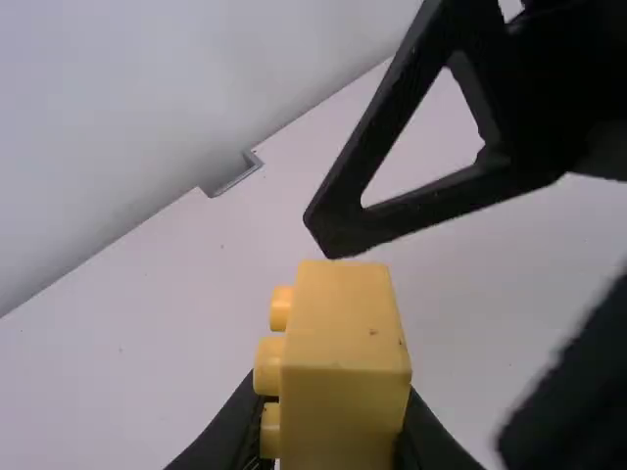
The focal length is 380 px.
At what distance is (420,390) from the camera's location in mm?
246

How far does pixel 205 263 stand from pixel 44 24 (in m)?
0.208

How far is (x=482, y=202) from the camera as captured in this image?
113 millimetres

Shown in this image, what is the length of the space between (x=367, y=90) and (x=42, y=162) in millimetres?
327

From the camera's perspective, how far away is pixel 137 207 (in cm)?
39.2

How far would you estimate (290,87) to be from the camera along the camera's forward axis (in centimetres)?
42.6

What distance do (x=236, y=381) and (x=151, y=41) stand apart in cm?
28.1

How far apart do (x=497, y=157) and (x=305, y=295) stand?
0.264 feet

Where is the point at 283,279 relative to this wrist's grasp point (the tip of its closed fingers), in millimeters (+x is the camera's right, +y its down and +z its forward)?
(-32, -1, 217)

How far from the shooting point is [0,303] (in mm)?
358

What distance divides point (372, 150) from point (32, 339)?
0.360m

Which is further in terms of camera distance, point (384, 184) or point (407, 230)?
point (384, 184)

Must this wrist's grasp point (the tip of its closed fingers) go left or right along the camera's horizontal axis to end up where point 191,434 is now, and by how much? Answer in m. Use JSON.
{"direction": "left", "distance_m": 0.088}

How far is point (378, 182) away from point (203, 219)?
0.170 metres

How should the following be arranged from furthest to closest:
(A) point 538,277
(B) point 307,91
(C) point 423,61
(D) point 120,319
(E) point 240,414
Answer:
(B) point 307,91 → (D) point 120,319 → (A) point 538,277 → (C) point 423,61 → (E) point 240,414

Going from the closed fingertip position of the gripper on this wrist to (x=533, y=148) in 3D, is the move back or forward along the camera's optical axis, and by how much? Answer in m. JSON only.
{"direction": "forward", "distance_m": 0.019}

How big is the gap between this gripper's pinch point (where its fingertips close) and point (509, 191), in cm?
7.7

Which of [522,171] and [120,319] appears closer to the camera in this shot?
[522,171]

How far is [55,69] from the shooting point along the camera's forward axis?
0.935 feet

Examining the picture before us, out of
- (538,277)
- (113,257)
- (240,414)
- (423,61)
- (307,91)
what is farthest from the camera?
(307,91)

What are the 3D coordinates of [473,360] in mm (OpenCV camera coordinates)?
(100, 80, 251)

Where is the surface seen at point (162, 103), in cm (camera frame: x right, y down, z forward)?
(-14.7, -12.4, 34.9)

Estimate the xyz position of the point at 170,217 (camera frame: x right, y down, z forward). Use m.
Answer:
(-0.149, -0.021, 0.378)

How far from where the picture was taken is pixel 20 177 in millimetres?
311

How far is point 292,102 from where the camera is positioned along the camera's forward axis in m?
0.440

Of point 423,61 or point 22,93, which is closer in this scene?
point 423,61

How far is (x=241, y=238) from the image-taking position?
0.345m
